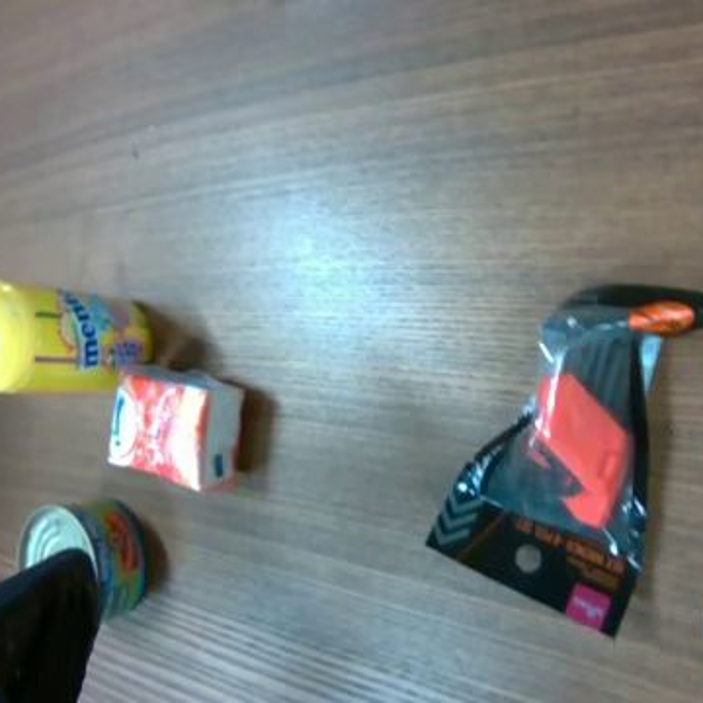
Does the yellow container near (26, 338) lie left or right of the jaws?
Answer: left
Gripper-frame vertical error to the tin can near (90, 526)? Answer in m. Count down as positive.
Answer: 0.163
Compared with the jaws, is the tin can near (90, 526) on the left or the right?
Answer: left
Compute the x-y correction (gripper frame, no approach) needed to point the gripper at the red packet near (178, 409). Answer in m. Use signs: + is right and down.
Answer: -0.113, 0.086
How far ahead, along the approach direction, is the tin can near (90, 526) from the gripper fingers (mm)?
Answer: 204
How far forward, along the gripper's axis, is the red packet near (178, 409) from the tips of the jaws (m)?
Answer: 0.201
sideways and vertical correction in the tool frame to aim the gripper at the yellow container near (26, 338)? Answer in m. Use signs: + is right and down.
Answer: -0.184, 0.051
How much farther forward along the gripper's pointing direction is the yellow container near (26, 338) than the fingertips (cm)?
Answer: 20.6
